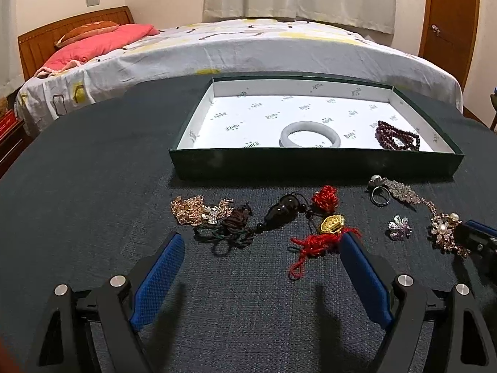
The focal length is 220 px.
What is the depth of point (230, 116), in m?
0.30
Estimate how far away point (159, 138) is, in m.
0.27
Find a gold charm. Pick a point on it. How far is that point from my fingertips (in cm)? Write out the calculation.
Where the fingertips would meet: pixel (262, 234), depth ≈ 13.1 cm
Gold charm: pixel (332, 224), depth ≈ 16.0 cm
Forward = object depth - fingertip depth = 16.0 - 13.1 = 2.9 cm
Right of the fingertips ≈ 5.2 cm
Down from the fingertips ≈ 0.1 cm
Total distance = sqrt(forward^2 + right^2 + down^2) = sqrt(2.9^2 + 5.2^2 + 0.1^2) = 6.0 cm
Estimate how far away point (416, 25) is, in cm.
138.2
